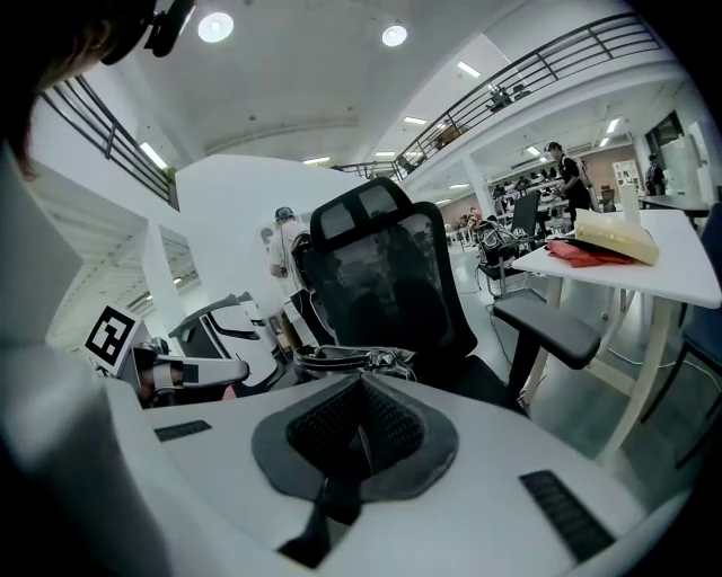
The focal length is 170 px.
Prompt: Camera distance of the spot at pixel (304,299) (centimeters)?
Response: 124.7 centimeters

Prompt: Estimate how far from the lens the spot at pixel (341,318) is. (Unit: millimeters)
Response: 583 millimeters

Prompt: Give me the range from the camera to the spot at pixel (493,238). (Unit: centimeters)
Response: 111.0 centimeters

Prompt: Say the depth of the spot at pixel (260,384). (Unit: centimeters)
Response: 130.1 centimeters

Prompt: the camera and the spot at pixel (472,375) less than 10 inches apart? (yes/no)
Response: no

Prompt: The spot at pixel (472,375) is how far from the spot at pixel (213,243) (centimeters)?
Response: 295.2 centimeters

